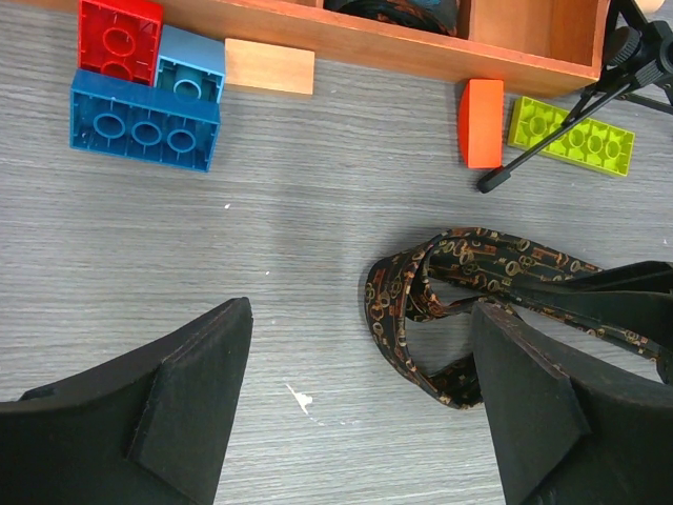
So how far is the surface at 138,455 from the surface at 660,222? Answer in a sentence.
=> From the surface at 138,455 to the surface at 660,222 it is 39.2 centimetres.
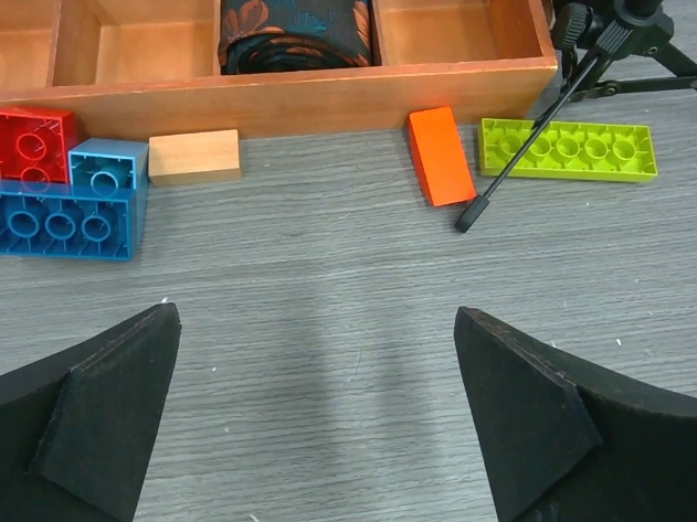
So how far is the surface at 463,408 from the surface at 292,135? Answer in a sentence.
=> From the surface at 463,408 to the surface at 292,135 it is 17.7 centimetres.
